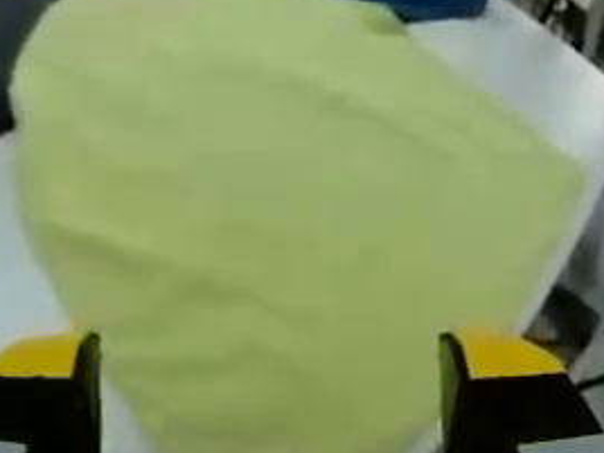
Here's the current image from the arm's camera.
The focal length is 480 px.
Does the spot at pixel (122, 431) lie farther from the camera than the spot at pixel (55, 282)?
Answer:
no
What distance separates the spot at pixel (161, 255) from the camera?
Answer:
0.203 m
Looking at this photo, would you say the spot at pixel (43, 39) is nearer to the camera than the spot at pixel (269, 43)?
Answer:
yes
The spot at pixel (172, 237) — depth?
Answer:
0.210 m
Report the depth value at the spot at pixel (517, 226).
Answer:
0.285 m
